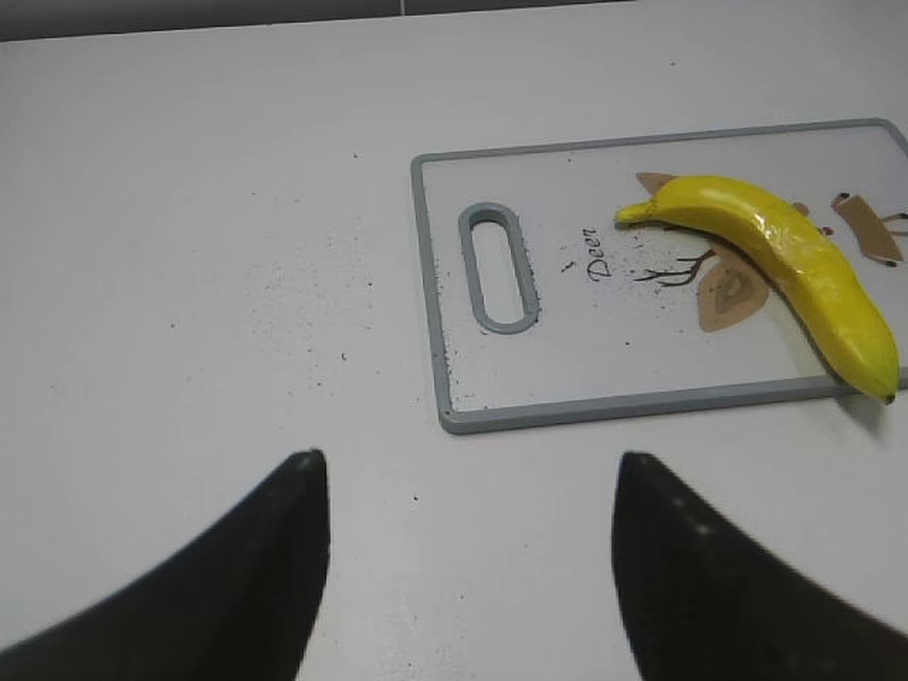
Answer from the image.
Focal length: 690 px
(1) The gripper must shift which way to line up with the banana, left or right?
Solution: right
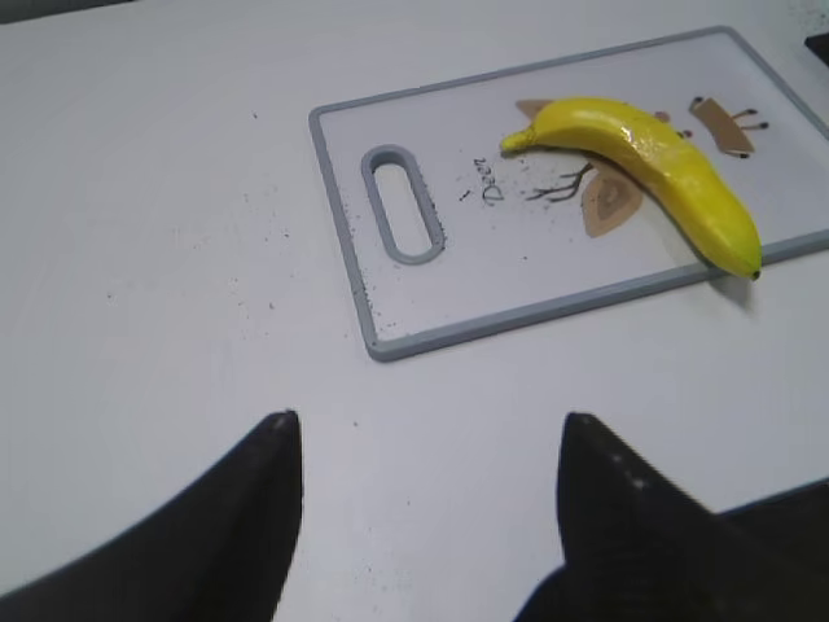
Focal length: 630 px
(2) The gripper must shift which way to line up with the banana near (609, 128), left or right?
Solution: right
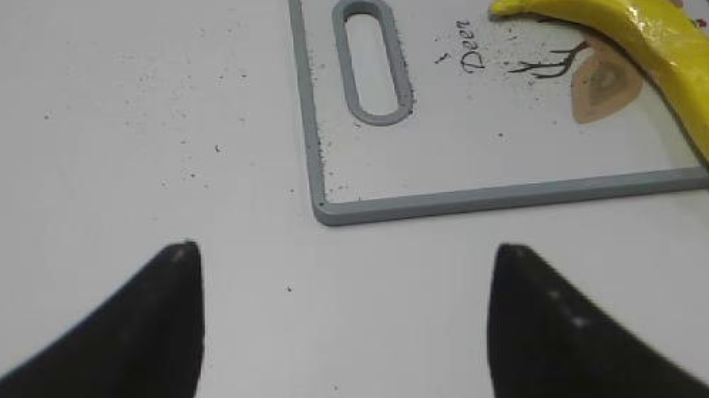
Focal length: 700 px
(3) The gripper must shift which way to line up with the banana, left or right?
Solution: right
